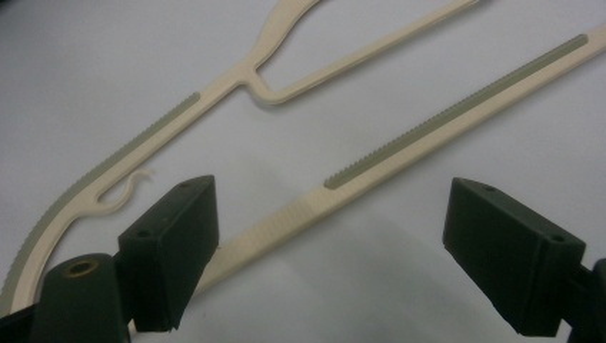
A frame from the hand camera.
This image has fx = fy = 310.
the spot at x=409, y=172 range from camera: 133 mm
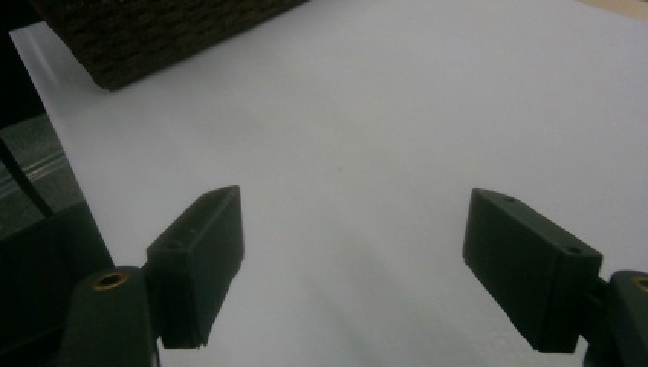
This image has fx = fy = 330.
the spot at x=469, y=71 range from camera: 296 mm
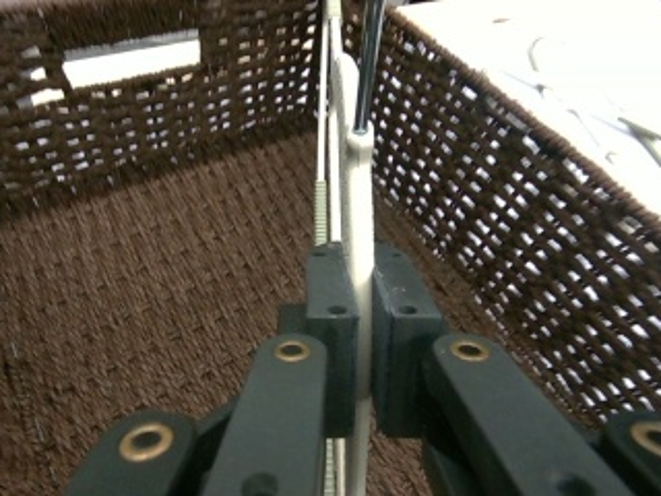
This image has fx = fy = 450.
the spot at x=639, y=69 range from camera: 518 mm
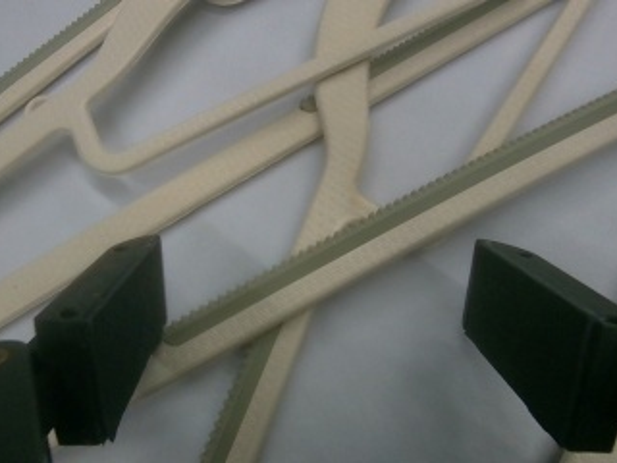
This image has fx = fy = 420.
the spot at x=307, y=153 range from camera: 124 mm
